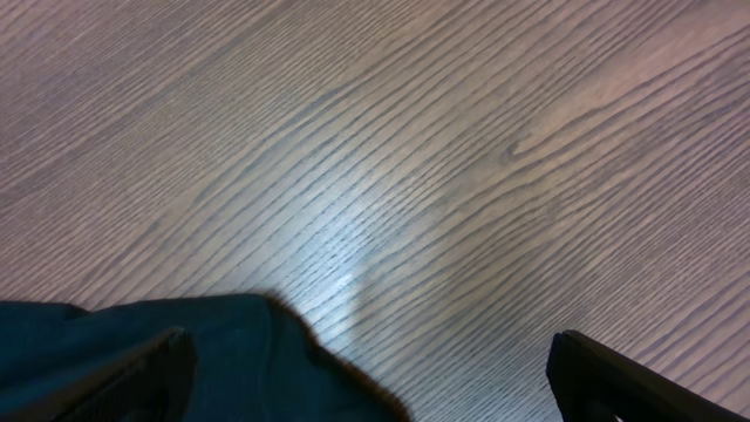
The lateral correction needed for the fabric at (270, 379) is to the left.
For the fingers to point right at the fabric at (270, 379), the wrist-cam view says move down.
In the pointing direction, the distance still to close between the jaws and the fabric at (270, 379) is 117mm.
